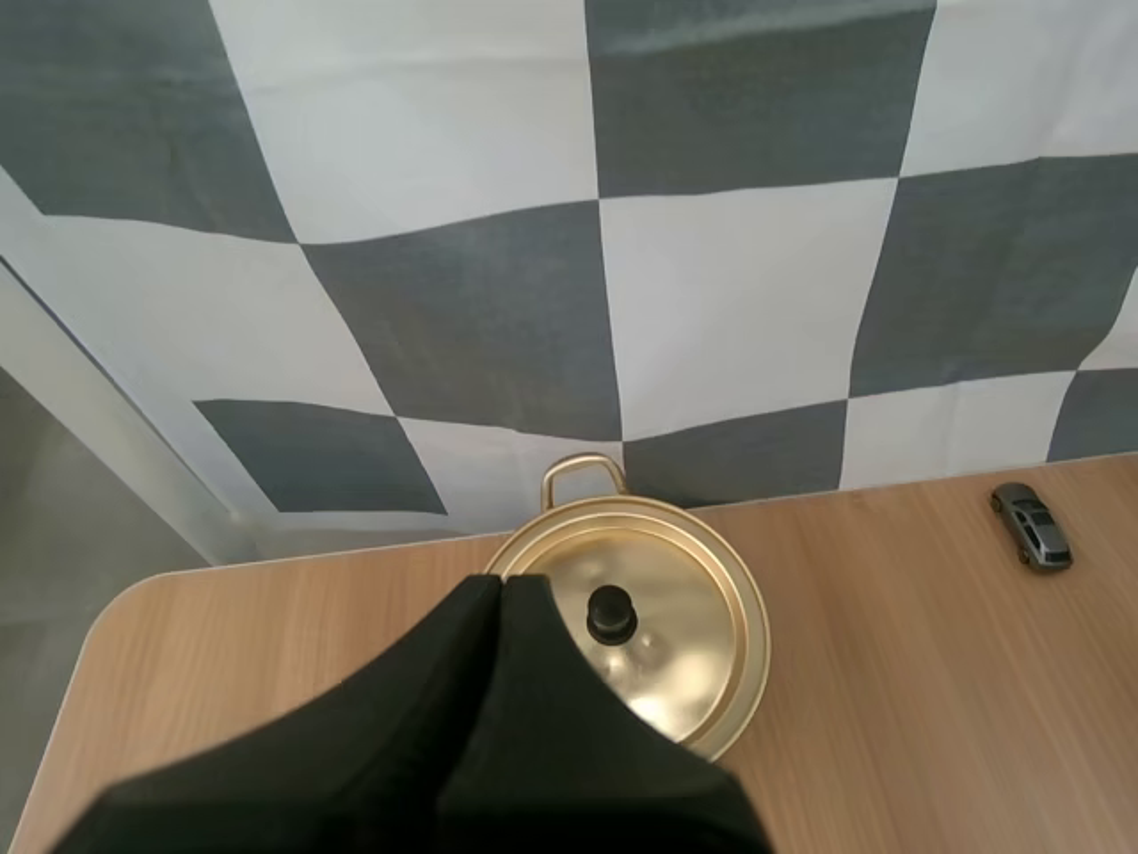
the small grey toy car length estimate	6.5 cm
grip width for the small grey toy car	2.9 cm
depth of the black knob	37.2 cm
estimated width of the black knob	2.6 cm
